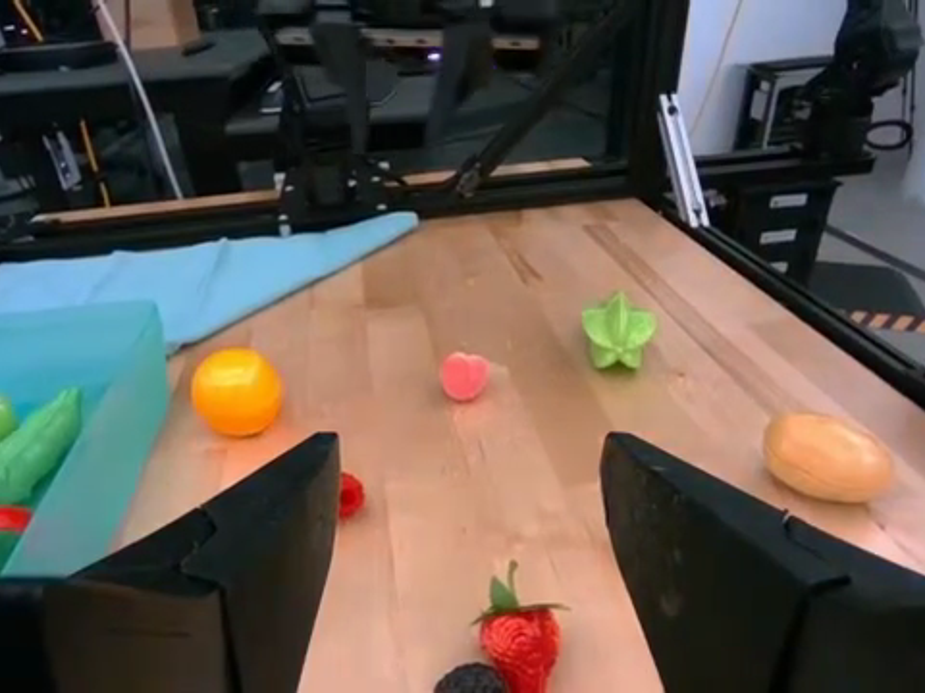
Gripper fingertips — closer to the orange fruit @ (x=234, y=387) or the green calyx @ (x=503, y=603)?
Answer: The green calyx is the nearer one.
To get the tool pointing straight at the red toy strawberry @ (x=521, y=636), which way do I go and by how much? No need to be exact.
Answer: Needs 3 cm right and 13 cm down to point at the red toy strawberry @ (x=521, y=636).
What forward distance along the gripper's axis separates the fingertips from the red toy strawberry @ (x=521, y=636)? No need to be exact.
Answer: Around 9 cm to go.
